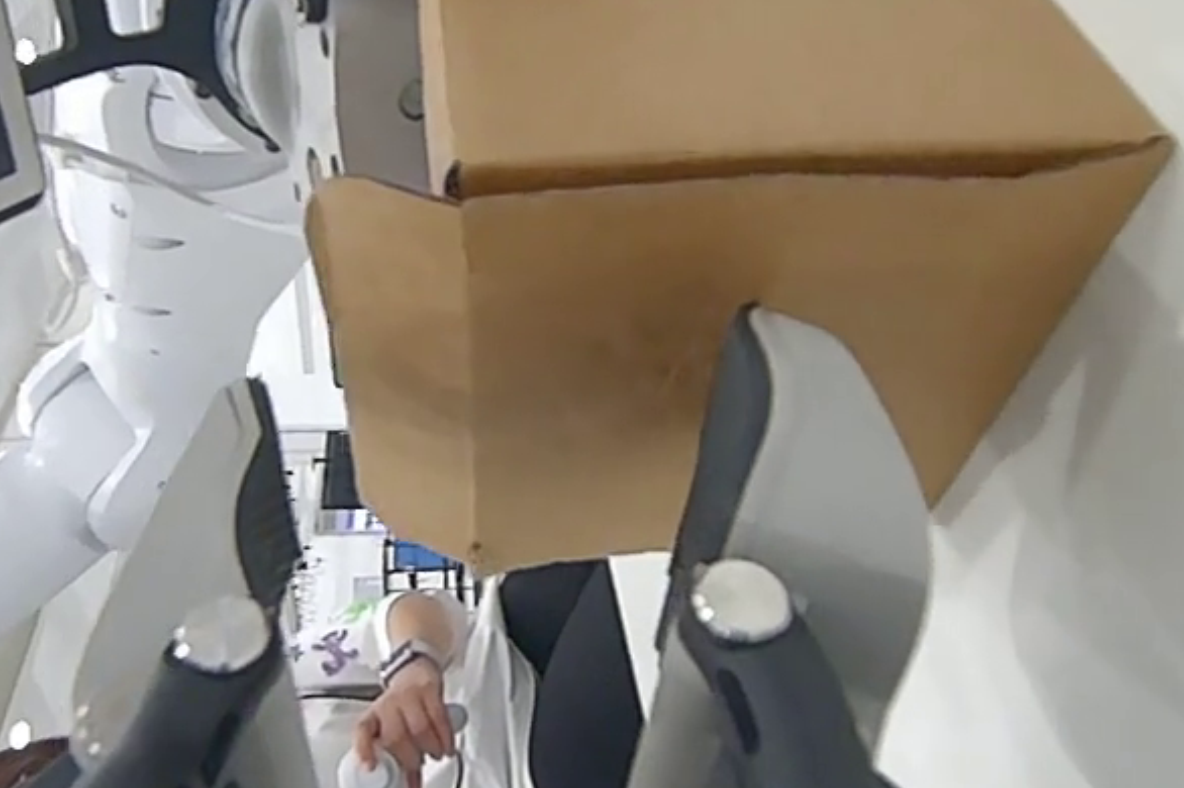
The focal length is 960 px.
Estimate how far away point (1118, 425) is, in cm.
11.2
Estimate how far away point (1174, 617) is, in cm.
10.3
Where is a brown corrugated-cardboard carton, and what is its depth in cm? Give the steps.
Position in the image: (704, 75)
Opposite edges: (312, 236), (1150, 118)
Apparent size = √((1150 − 312)² + (236 − 118)²) = 846 px
Real size ≈ 9.7 cm
Depth = focal length × real size ÷ apparent size = 960 × 9.7 ÷ 846 = 11.0 cm
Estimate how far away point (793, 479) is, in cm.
9.1
